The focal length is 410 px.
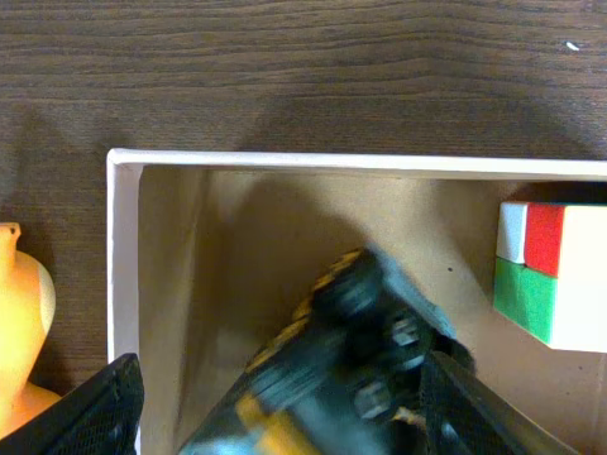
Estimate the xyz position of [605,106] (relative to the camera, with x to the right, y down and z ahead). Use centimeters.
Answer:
(13.0, -5.2, 18.7)

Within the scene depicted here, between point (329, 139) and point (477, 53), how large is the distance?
0.244ft

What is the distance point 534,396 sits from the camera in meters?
0.202

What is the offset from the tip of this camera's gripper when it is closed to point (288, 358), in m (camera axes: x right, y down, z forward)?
(0.003, 0.007, 0.034)

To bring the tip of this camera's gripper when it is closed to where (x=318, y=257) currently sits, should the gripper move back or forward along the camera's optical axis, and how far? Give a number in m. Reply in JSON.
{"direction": "forward", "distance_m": 0.104}

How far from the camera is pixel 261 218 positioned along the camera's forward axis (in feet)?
0.649

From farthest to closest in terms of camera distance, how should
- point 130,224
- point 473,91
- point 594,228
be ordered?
point 473,91, point 594,228, point 130,224

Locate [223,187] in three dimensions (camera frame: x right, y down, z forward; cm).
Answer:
(-4.0, -1.9, 19.8)

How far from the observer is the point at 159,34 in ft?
0.632

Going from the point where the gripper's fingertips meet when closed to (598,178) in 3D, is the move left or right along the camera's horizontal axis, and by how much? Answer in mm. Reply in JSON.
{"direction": "right", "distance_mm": 81}

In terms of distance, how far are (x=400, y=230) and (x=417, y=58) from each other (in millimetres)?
78

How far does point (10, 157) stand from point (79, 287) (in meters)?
0.077

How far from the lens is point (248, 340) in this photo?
0.672 feet

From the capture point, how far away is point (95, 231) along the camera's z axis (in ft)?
0.673

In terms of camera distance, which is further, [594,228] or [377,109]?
[377,109]

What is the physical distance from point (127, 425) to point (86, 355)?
156 millimetres

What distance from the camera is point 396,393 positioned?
0.133 metres

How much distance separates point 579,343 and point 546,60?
0.120 m

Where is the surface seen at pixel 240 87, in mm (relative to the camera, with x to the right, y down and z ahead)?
(-30, -67, 193)

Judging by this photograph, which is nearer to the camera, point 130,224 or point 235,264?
point 130,224

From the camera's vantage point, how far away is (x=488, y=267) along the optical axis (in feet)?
0.642

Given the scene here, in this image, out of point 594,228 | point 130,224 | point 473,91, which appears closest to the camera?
point 130,224

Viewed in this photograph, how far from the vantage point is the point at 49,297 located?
0.190m

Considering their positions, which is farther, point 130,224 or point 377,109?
point 377,109

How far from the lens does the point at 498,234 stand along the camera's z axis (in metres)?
0.191

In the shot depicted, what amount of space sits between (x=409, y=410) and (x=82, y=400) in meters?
0.099

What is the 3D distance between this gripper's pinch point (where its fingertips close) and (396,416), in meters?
0.057
